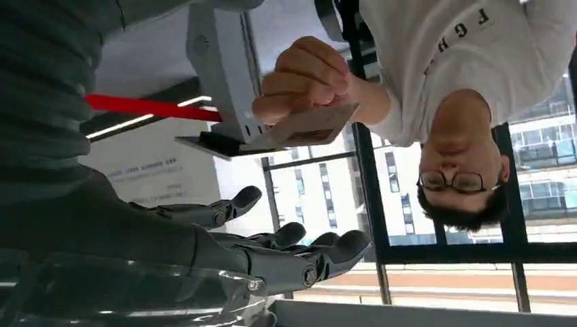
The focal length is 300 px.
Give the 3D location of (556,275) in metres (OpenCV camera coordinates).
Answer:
(2.639, 1.086, 2.885)

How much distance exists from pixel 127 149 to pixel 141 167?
341 millimetres

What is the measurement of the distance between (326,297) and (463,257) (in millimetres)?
1858

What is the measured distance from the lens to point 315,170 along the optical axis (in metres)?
3.940

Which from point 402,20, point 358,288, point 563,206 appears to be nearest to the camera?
point 402,20

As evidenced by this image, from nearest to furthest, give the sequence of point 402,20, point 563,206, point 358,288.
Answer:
point 402,20, point 563,206, point 358,288

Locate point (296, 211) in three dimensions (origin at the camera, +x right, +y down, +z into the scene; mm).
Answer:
(98, 638, 4112)

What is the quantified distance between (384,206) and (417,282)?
104.4cm

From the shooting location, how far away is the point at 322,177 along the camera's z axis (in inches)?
153.98

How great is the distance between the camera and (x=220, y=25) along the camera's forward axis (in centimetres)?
129.9

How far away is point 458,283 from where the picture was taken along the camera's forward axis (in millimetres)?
3393

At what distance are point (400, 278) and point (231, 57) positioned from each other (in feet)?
11.195

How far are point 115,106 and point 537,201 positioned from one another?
353.2 centimetres

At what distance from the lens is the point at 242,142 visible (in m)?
1.263

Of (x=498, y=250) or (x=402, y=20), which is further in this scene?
(x=498, y=250)

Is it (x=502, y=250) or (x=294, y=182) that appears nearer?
(x=502, y=250)

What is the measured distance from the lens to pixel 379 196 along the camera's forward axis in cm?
345.6

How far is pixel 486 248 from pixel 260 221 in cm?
254.3

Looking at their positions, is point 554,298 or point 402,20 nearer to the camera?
point 402,20

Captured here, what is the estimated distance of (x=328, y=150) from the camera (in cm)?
383.5

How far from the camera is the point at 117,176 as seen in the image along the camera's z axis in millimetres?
3766

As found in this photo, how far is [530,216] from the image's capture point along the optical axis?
2.831 metres

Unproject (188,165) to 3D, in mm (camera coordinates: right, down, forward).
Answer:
(-1137, 2, 3330)
